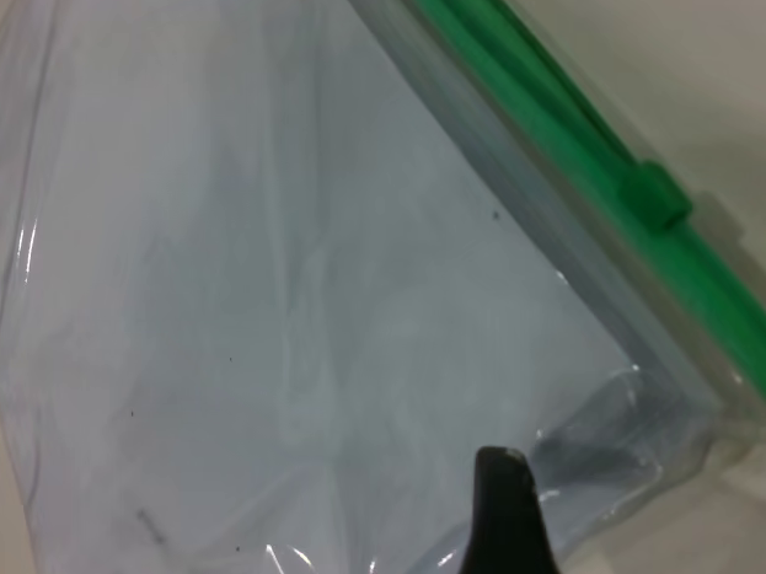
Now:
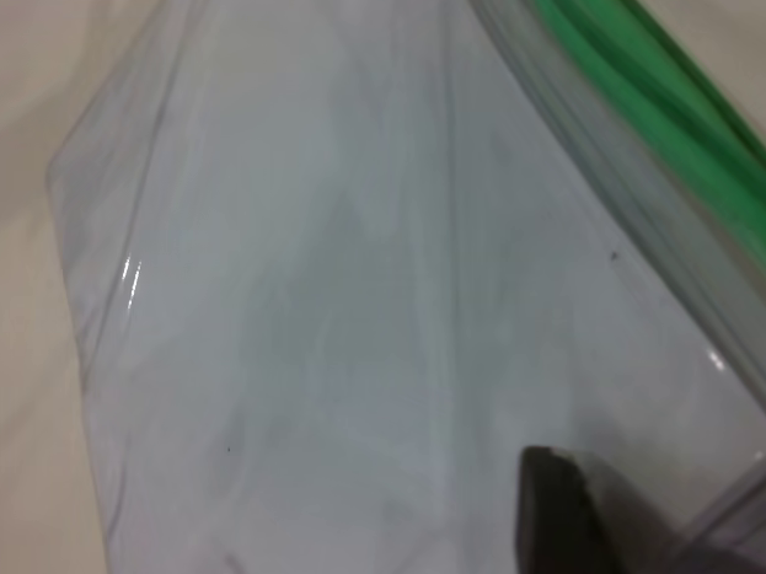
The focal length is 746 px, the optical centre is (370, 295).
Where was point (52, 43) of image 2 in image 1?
out of view
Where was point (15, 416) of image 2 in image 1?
out of view
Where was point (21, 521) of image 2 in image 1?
out of view
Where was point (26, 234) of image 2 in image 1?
out of view
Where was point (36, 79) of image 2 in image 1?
out of view
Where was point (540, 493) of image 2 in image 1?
on the gripper
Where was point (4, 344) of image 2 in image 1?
out of view
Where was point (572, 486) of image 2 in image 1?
on the gripper
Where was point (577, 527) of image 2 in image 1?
on the gripper
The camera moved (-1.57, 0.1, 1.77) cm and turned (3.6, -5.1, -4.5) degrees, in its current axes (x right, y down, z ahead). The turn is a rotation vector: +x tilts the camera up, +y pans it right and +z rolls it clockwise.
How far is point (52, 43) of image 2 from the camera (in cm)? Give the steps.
In image 1: out of view, so can't triangulate
Depth ≈ 38.1 cm
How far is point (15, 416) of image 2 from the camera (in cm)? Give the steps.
In image 1: out of view, so can't triangulate
Depth ≈ 32.5 cm
